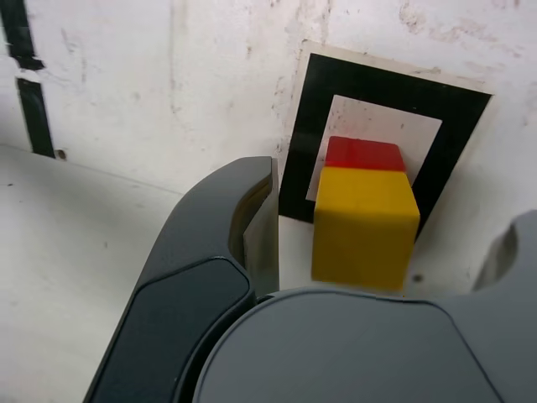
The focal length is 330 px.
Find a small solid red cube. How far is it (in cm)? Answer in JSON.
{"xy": [347, 153], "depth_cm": 17.5}
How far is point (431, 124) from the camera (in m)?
0.182
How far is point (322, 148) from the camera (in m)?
0.201
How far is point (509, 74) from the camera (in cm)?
16.3
